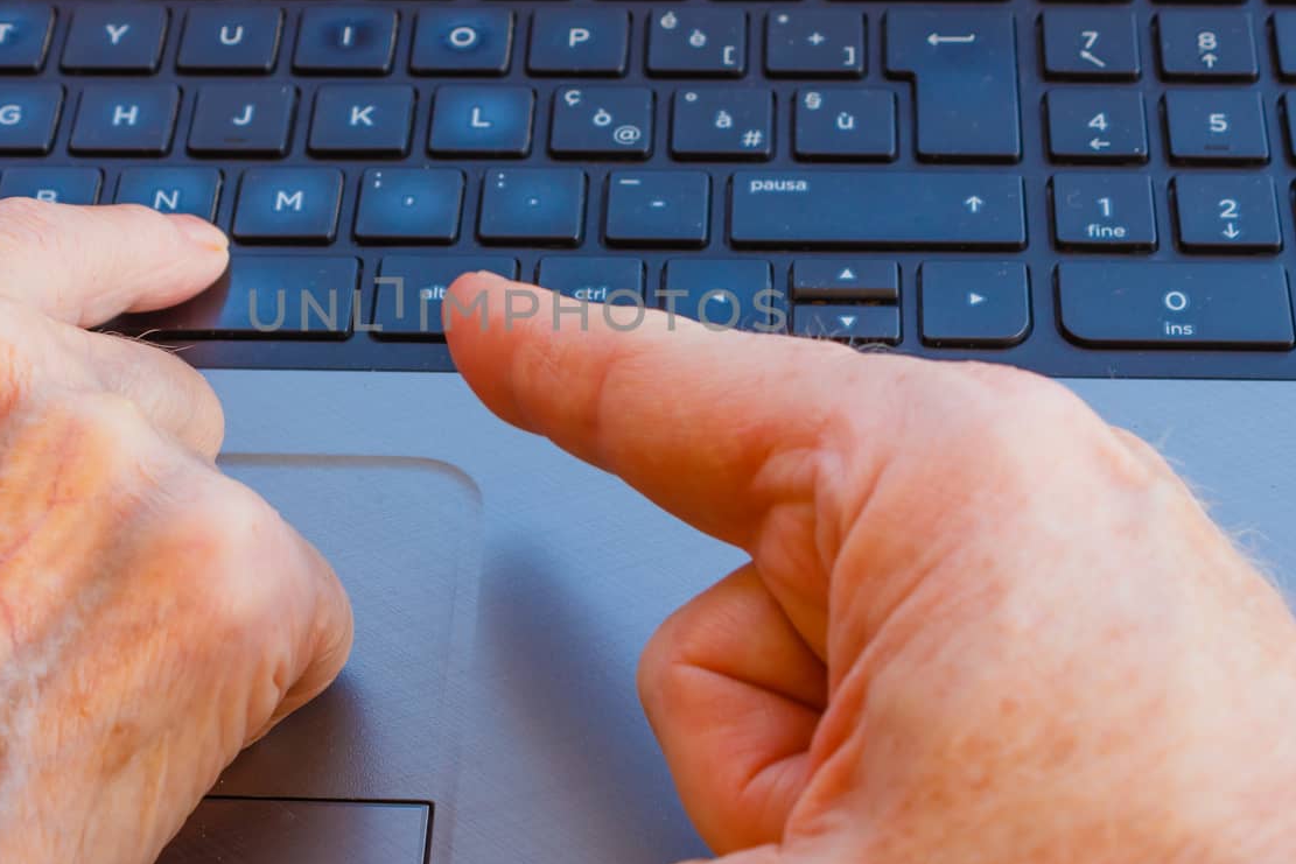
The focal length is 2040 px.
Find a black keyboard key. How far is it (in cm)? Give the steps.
Position in the image: (877, 209)
Endpoints: (733, 209), (1023, 212)
Apparent span = sqrt((1023 - 733)**2 + (212 - 209)**2) = 290 px
Physical span ~ 4.4 cm
Distance = focal length * physical span / apparent span = 2040 * 4.4 / 290 = 31.0 cm
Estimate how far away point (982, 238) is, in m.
0.308
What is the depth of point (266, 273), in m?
0.312
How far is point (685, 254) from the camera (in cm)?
30.9
